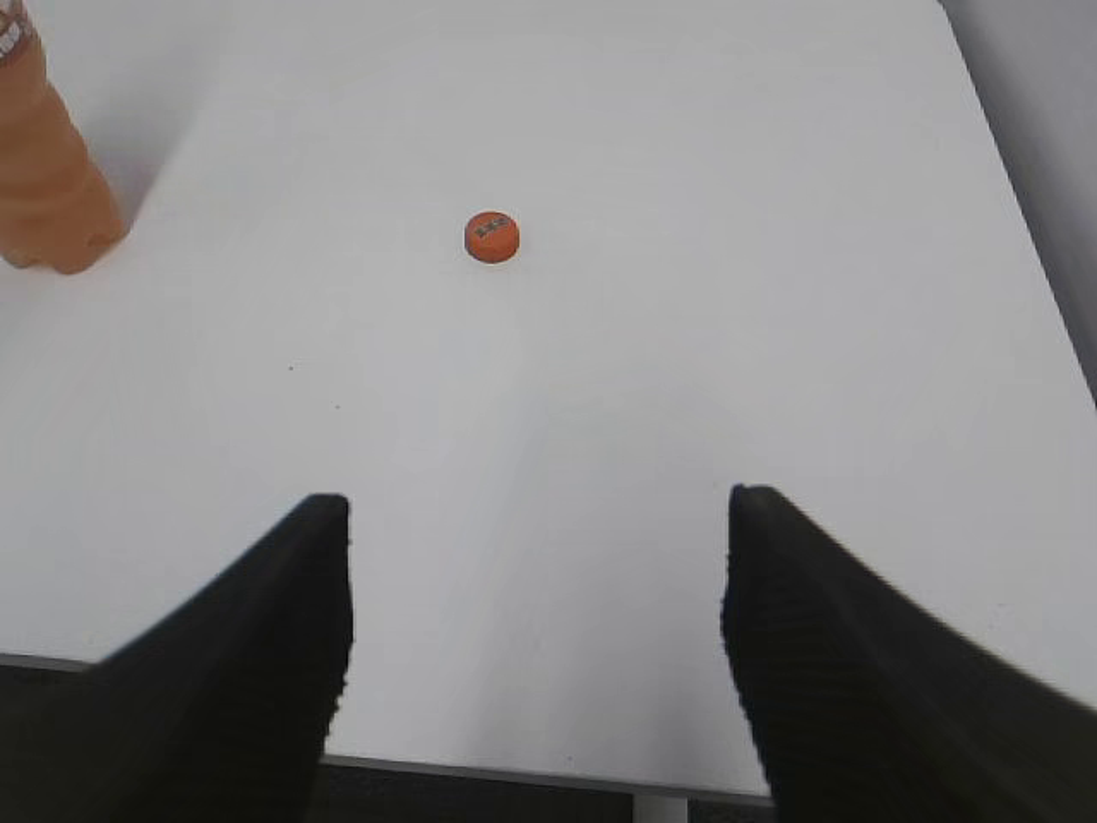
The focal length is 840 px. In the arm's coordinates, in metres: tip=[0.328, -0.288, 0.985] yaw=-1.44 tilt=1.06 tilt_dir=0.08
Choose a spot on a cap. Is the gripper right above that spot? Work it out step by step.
Cap: at (492, 234)
Going straight down, the gripper lands at: (485, 819)
Offset right in the image ≈ -0.004 m
Offset up in the image ≈ 0.278 m
Image right, in the arm's axes = (cos(yaw), sin(yaw)) = (cos(-1.44), sin(-1.44)) = (0.130, -0.991)
Image up, in the arm's axes = (-sin(yaw), cos(yaw)) = (0.991, 0.130)
Move = offset right × image right + offset up × image up = -0.004 × (0.130, -0.991) + 0.278 × (0.991, 0.130) = (0.275, 0.040) m
New position = tip + move = (0.328, -0.288) + (0.275, 0.040) = (0.603, -0.248) m
Distance to move = √(0.275² + 0.040²) = 0.278 m
Lined up (within 0.02 m)? 0.278 ≥ 0.02, so no
